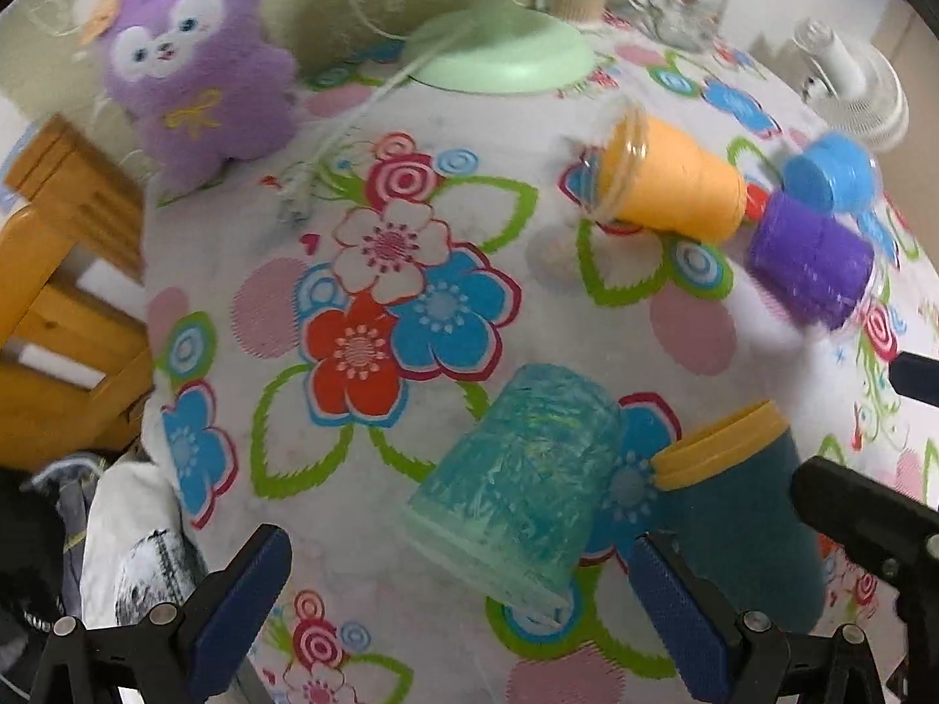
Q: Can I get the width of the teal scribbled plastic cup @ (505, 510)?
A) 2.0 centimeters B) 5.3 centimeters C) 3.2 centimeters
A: B
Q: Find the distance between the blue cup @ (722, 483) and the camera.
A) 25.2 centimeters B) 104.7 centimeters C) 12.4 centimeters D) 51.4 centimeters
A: C
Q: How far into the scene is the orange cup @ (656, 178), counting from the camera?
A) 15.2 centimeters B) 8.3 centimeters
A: A
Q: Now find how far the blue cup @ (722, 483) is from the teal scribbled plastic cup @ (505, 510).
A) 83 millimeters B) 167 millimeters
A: A
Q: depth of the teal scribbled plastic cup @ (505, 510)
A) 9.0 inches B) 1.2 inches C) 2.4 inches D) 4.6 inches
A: D
